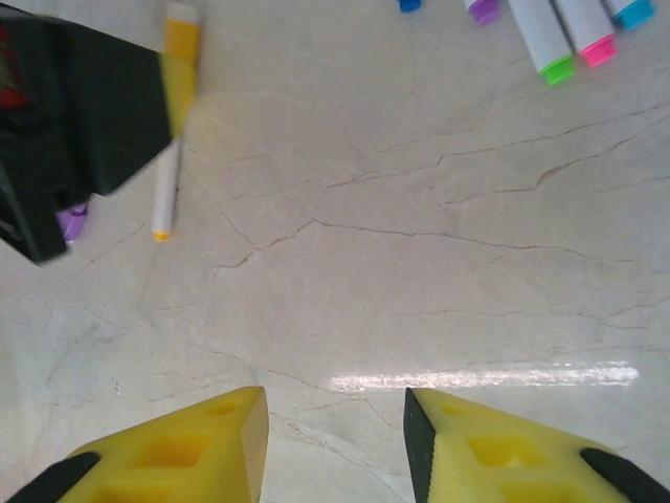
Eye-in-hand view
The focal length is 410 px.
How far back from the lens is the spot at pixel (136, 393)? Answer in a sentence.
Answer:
The spot at pixel (136, 393) sits 0.275 m from the camera.
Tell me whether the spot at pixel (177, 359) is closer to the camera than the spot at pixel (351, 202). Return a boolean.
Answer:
False
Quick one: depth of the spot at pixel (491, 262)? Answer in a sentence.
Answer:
The spot at pixel (491, 262) has a depth from the camera of 0.153 m.
